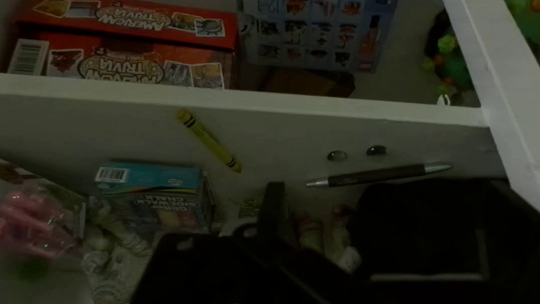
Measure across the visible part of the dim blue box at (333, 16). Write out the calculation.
Actual span ~ 18.4 cm
Endpoints: (246, 16), (392, 16)
Span in pixels = 392 - 246 = 146 px
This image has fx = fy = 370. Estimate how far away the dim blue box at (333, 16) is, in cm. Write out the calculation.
Depth = focal length * actual span / span in pixels = 370 * 18.4 / 146 = 46.6 cm
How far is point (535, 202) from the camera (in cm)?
23.6
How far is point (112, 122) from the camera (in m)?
0.291
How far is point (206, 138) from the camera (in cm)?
29.7
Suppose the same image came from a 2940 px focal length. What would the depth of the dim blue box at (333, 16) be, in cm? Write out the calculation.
Depth = focal length * actual span / span in pixels = 2940 * 18.4 / 146 = 370.5 cm
